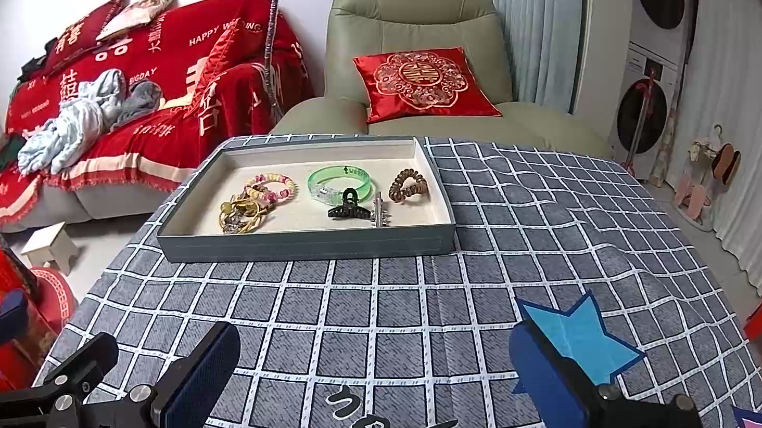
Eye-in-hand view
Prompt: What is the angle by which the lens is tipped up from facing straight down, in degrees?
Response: 55°.

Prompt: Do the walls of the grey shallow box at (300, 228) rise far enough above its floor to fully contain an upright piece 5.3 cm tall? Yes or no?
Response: No.

